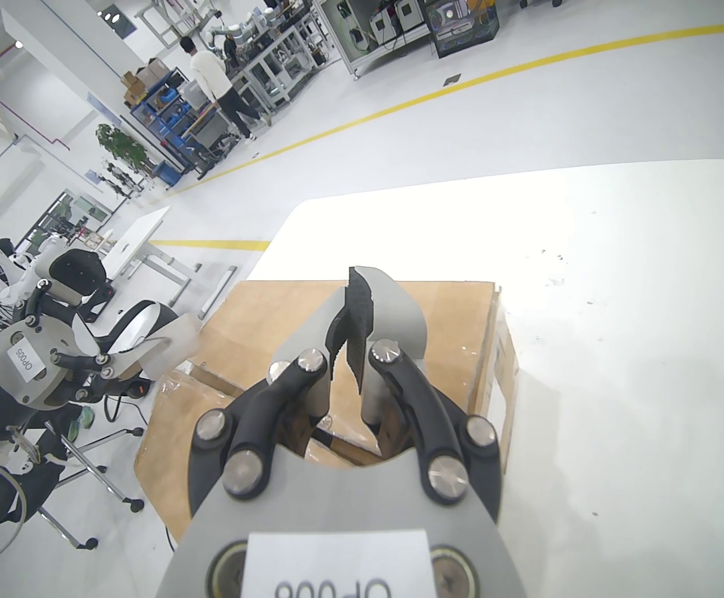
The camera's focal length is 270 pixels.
distance camera pixel (546, 434) about 236 mm
how far away is pixel (581, 519) from the camera in this shot about 193 mm
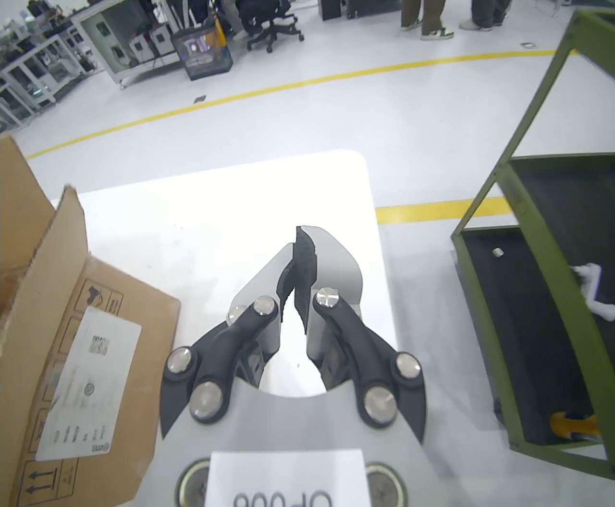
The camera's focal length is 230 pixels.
distance camera pixel (104, 161) about 1952 mm
how far away is pixel (71, 446) from the camera in this shot about 177 mm
